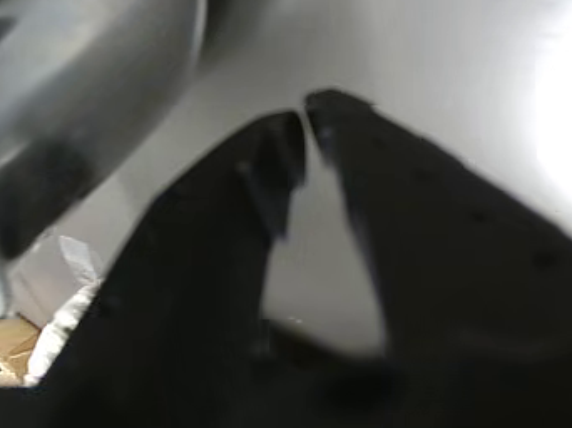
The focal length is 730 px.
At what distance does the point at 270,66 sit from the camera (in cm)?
21.0

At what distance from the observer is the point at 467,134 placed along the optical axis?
18.1 cm

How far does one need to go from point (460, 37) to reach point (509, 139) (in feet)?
0.10

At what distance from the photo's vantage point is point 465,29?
0.16 metres

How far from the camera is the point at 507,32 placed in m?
0.15

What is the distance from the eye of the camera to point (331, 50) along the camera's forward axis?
0.19 meters

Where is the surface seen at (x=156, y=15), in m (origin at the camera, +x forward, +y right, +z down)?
(0.167, -0.032, -0.047)

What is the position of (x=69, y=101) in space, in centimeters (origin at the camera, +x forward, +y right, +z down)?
(15.3, -4.9, -2.5)

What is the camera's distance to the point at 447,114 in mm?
181

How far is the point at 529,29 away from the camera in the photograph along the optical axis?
147 millimetres

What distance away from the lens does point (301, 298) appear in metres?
0.30

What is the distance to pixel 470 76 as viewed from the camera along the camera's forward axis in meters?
0.17

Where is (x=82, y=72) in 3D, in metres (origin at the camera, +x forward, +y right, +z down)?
(0.153, -0.046, -0.031)
